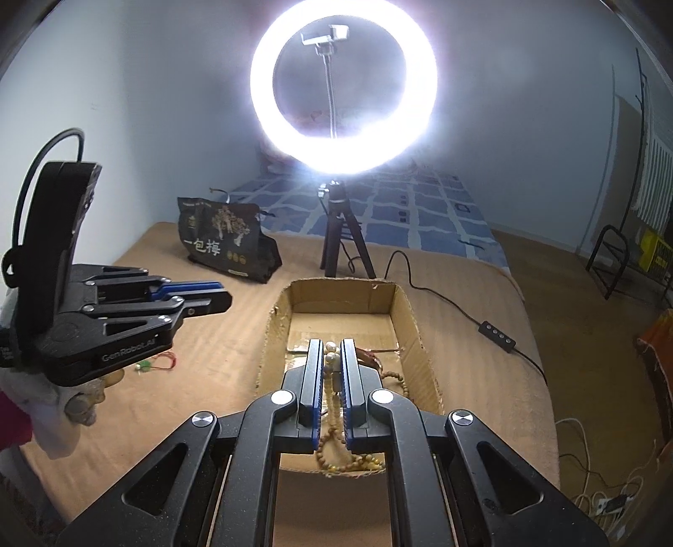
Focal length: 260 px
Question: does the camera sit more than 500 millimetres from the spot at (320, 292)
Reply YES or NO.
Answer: NO

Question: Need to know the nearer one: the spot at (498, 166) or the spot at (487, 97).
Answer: The spot at (487, 97)

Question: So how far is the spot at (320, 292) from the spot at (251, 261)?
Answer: 148 millimetres

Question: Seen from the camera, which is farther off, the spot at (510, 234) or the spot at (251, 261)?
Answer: The spot at (510, 234)

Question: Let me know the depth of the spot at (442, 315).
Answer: 403 millimetres

